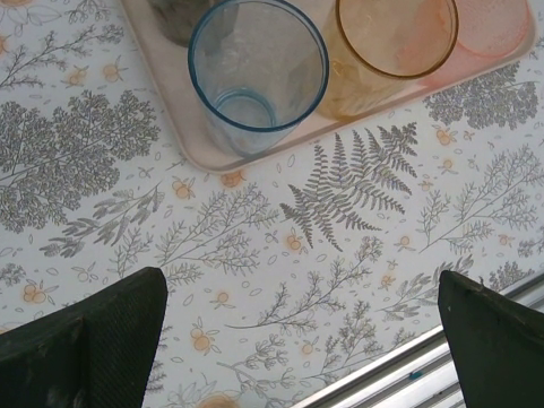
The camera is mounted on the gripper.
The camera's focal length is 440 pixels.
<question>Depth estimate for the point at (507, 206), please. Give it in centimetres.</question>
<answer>43 cm</answer>
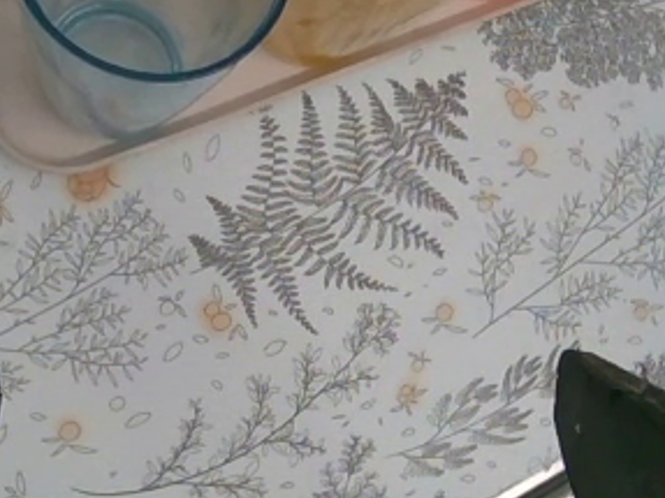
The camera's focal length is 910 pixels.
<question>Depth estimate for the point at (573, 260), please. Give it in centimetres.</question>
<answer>46 cm</answer>
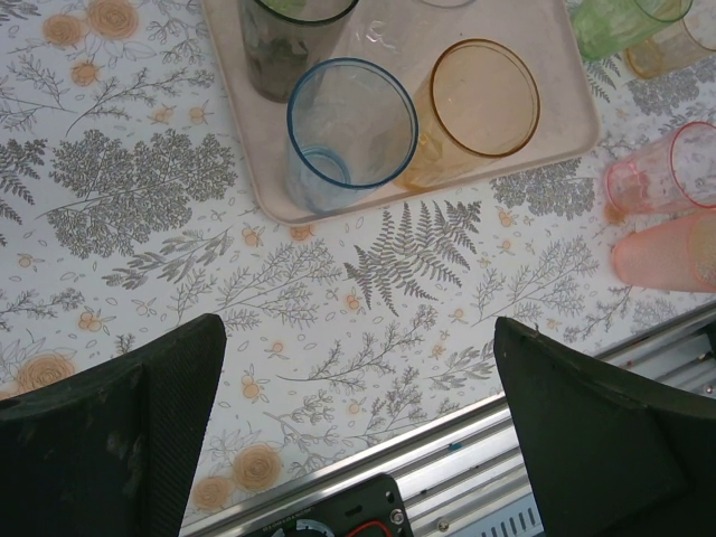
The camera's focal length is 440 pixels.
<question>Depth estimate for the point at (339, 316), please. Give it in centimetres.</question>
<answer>40 cm</answer>
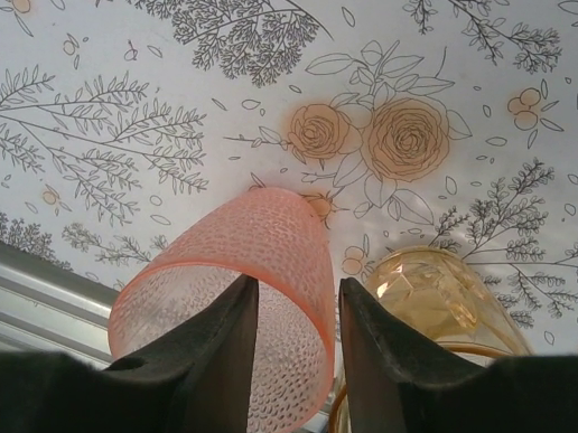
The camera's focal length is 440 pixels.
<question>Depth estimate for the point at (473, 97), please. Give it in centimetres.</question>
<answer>19 cm</answer>
